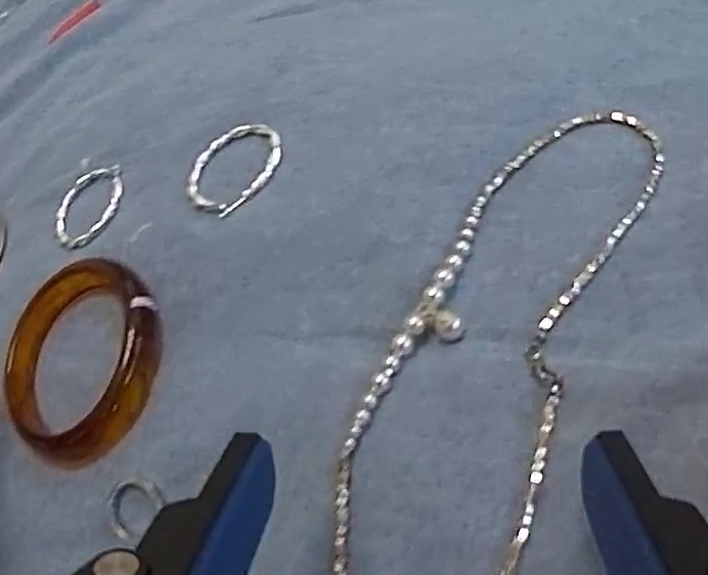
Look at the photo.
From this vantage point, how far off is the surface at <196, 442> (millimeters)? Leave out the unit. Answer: 182
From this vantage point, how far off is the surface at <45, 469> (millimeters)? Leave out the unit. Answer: 204
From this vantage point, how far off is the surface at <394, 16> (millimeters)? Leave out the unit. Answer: 249
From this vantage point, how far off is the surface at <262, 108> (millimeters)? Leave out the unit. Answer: 245
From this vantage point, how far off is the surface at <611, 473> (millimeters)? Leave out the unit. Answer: 97
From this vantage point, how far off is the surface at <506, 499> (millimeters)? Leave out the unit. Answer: 141
